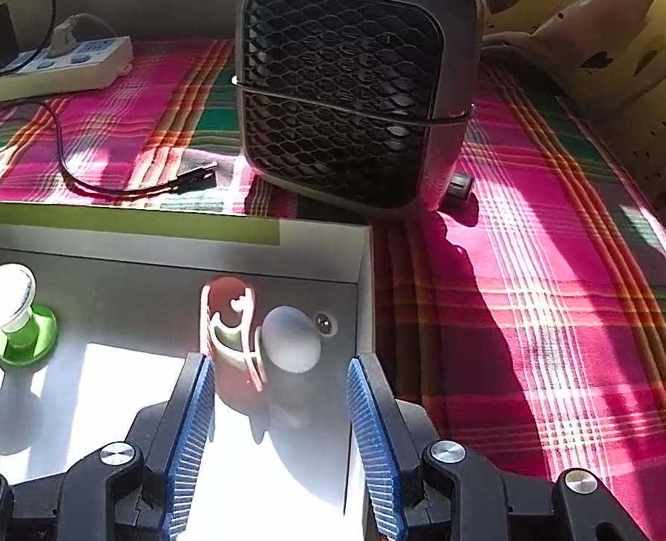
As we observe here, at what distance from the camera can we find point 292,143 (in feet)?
0.70

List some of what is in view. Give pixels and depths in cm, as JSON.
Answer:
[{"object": "plaid-covered desk", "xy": [576, 274], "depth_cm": 22.3}]

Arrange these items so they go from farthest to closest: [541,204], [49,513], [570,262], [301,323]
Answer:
1. [541,204]
2. [570,262]
3. [301,323]
4. [49,513]

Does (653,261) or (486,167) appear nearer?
(653,261)

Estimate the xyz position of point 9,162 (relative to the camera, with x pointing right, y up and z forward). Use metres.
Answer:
(-0.231, 0.077, 0.261)

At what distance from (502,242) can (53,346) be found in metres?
0.23

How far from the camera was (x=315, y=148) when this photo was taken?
8.27 inches

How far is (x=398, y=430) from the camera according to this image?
90 mm

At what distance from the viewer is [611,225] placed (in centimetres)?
25.6

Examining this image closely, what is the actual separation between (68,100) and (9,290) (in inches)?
10.04

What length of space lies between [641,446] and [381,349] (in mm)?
129

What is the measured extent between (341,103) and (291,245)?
0.217 ft

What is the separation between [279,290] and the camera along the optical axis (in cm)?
19.9

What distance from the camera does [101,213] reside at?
0.18 m

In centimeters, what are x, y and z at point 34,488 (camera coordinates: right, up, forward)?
(-5.6, -4.3, 6.6)

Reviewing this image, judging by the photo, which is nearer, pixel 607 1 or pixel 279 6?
pixel 279 6

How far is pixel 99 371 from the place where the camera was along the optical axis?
0.16m

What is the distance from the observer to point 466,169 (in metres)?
0.28
